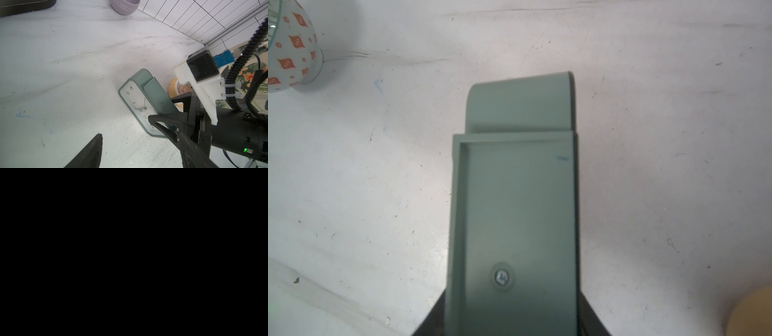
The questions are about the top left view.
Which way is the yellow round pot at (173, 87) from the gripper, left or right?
Right, judging by the image.
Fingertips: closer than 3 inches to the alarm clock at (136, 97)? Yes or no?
No.
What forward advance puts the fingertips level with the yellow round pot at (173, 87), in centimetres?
Close to 22.1 centimetres.
